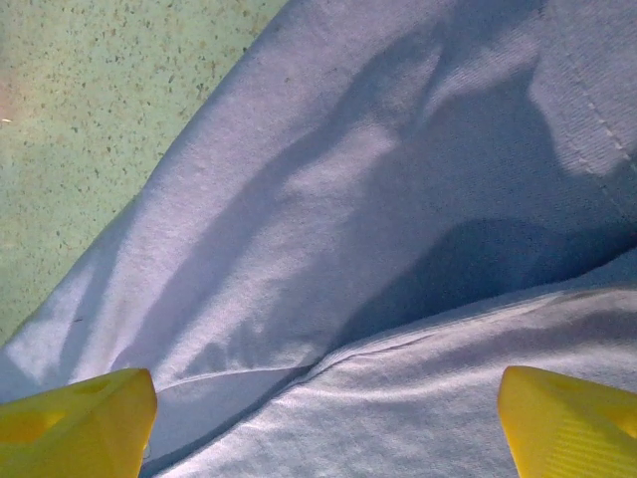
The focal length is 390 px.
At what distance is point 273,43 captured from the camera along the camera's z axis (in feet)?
0.458

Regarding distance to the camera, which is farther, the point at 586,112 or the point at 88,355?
the point at 88,355

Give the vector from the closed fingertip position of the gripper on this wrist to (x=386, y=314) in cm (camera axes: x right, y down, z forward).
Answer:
(2.3, -0.9, 4.8)

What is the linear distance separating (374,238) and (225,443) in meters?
0.144

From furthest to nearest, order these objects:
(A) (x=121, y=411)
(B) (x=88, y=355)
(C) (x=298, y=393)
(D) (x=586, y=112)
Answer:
(B) (x=88, y=355), (C) (x=298, y=393), (D) (x=586, y=112), (A) (x=121, y=411)

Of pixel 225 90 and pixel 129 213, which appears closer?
pixel 225 90

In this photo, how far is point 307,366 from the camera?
6.57 inches

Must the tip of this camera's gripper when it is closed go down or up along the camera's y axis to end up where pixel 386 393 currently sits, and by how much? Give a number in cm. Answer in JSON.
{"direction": "down", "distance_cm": 2.3}

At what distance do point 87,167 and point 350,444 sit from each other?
215 millimetres

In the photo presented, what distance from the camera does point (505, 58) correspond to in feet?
0.357

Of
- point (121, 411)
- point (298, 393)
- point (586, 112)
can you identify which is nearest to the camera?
point (121, 411)

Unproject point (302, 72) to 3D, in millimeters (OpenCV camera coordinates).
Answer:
(-6, -62, 140)

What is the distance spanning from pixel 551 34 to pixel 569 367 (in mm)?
93

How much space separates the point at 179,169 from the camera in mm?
182

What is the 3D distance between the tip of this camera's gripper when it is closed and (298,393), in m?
0.085

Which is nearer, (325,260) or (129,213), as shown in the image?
(325,260)

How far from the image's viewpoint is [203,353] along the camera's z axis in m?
0.203

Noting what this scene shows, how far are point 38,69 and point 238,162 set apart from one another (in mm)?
183

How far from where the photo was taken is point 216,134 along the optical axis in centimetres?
16.6

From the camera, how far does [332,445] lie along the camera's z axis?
0.543 feet

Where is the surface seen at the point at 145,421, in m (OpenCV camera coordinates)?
(-0.041, 0.042, 0.090)

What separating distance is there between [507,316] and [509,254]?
0.063ft

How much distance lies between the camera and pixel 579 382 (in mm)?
79

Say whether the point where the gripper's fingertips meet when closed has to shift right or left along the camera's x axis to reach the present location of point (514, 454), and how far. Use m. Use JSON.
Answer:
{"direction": "right", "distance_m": 0.043}

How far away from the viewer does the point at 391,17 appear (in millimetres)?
123

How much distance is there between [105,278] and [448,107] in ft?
0.710

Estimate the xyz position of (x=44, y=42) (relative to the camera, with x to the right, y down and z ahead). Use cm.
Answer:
(-17.0, -12.4, 23.8)
